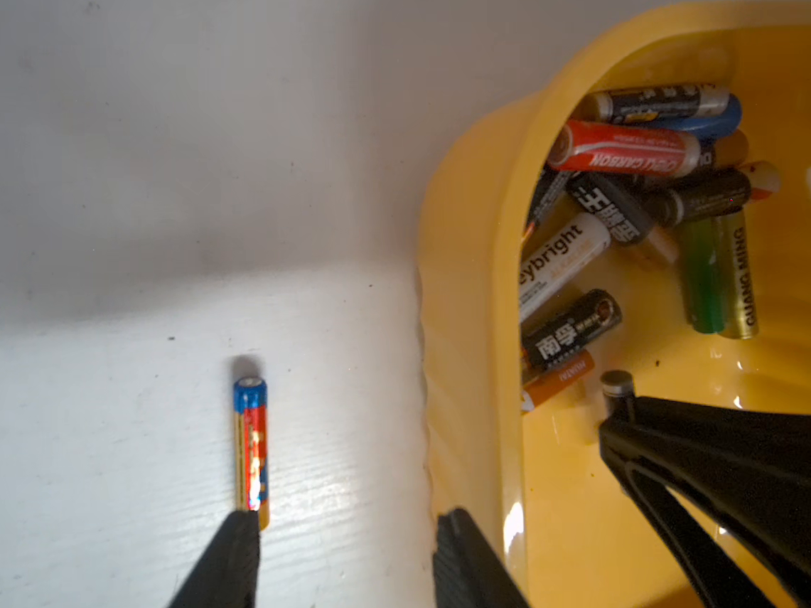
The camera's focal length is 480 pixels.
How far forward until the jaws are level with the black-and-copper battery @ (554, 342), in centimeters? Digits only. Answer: 6.4
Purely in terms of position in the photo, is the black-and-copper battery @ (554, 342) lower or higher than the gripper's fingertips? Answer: higher
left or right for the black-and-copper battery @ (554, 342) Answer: right
